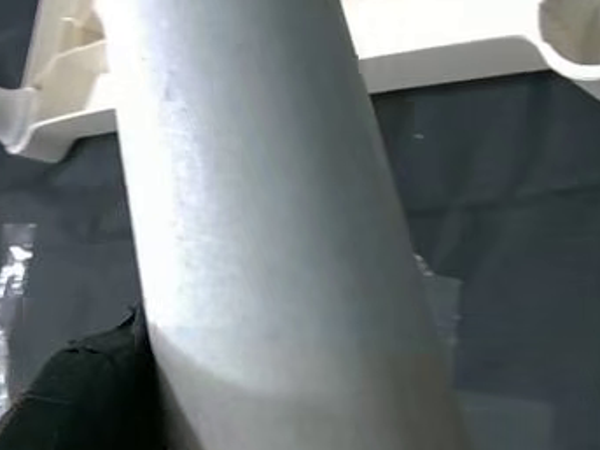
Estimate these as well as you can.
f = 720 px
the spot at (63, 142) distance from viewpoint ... 0.565 metres.
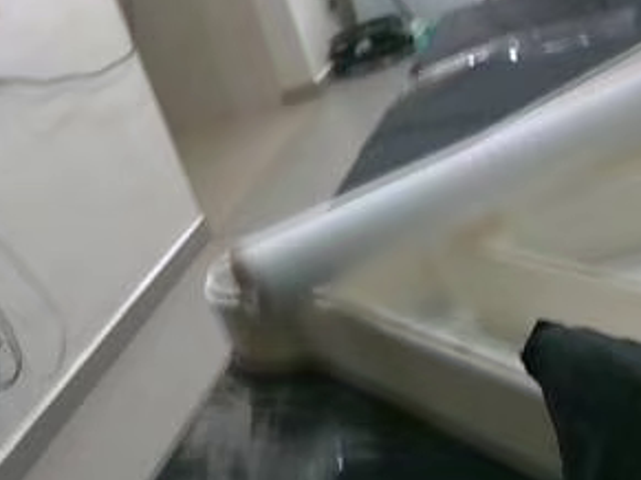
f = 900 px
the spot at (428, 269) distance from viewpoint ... 0.307 metres.
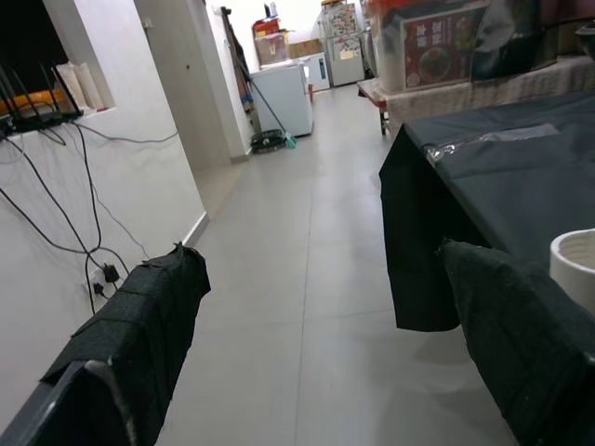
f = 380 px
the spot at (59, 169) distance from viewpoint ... 1.209 metres.
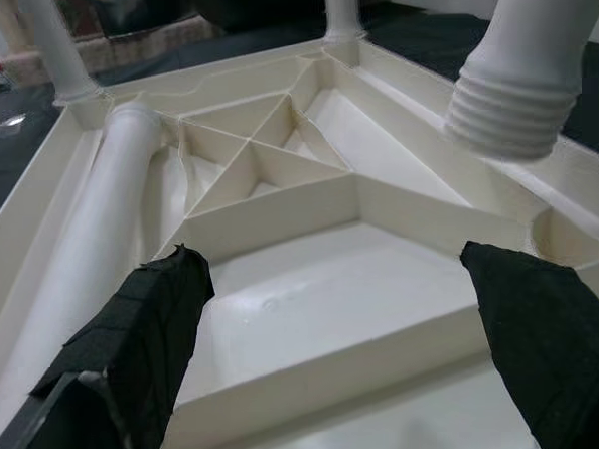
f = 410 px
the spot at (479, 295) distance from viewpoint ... 0.097 metres.
